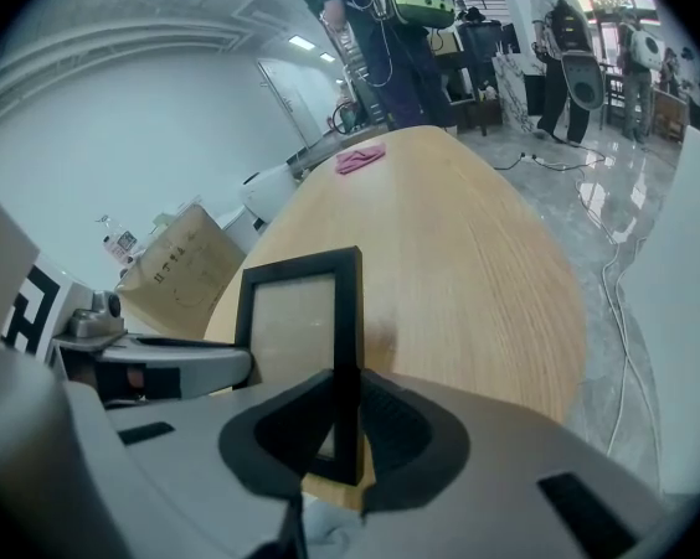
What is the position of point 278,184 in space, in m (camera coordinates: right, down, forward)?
(-0.686, -0.925, 1.630)

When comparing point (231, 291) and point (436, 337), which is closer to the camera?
point (436, 337)

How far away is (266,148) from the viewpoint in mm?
2167

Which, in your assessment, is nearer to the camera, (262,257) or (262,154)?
(262,257)

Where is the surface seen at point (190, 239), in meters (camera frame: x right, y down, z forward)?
(-0.725, -0.183, 0.690)

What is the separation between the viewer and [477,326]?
0.12m

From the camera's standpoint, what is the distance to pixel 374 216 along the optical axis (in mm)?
268

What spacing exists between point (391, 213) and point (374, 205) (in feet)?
0.16

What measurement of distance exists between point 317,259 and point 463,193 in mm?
224

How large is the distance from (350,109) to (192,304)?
126.16 inches

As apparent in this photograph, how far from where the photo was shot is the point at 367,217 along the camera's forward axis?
10.79 inches

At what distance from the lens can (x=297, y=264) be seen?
12.5 cm

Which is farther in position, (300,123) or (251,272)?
(300,123)

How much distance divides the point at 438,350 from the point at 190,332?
947mm

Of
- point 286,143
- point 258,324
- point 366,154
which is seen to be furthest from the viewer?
point 286,143

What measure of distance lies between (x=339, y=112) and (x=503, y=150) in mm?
2528

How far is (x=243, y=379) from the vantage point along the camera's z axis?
0.396ft

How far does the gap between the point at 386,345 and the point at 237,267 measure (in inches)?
39.99

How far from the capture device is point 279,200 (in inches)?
68.73

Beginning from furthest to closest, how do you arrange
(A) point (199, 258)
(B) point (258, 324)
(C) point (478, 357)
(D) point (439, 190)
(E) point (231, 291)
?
(A) point (199, 258), (E) point (231, 291), (D) point (439, 190), (B) point (258, 324), (C) point (478, 357)

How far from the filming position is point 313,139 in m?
3.38

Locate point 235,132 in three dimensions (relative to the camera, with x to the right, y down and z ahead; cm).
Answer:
(-137.1, -178.2, 169.1)

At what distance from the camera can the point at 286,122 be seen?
2.61 metres
